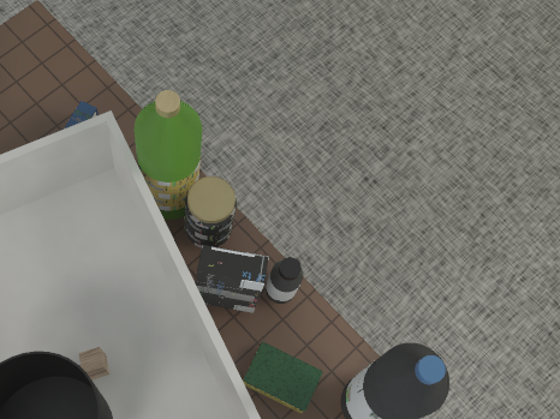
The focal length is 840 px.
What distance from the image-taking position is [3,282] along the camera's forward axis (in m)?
1.222

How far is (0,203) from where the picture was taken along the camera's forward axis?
1.220 meters

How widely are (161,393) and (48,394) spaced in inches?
6.64

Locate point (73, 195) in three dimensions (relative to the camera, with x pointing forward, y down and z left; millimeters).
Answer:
(1280, -22, 316)

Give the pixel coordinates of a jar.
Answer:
(209, 211)

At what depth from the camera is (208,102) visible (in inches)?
91.99

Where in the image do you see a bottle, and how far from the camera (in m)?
(284, 280), 1.173 m

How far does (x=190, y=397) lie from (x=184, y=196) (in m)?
0.288

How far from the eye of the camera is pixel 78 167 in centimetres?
123.9

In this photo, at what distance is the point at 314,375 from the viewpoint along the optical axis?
1202mm

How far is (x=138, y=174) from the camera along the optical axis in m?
1.126

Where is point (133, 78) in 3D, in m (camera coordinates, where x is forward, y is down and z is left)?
(2.335, -0.366, 0.407)

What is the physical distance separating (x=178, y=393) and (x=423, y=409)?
376mm

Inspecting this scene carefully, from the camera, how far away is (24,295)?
1.219 m

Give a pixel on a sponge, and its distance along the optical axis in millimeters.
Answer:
(283,377), 1195 millimeters

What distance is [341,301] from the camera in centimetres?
218.7
